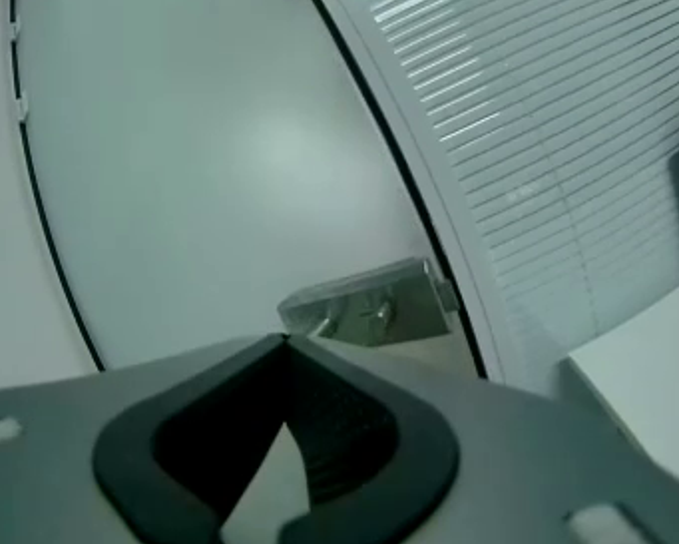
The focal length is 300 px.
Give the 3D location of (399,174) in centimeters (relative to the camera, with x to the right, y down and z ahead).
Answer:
(9.1, -13.9, 42.7)

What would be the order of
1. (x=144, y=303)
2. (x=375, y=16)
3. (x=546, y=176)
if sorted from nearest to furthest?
(x=375, y=16), (x=546, y=176), (x=144, y=303)

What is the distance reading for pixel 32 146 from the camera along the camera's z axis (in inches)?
20.68

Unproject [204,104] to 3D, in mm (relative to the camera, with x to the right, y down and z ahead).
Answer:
(-233, -284, 429)

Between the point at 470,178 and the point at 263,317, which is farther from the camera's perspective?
the point at 263,317

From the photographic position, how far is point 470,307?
445mm

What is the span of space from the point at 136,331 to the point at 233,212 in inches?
15.65

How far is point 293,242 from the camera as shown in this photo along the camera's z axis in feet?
1.583

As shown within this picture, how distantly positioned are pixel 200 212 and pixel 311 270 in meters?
0.226

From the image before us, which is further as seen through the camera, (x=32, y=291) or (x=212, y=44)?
(x=32, y=291)

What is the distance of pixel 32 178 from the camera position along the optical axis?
1.780ft

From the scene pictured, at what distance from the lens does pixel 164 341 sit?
1.963ft

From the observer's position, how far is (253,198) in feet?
1.540

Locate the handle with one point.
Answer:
(365,305)

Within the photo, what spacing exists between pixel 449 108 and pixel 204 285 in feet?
1.673

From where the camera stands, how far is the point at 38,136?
0.511m

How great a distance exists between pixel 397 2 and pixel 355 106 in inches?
6.85

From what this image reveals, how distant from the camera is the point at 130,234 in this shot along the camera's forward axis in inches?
21.07
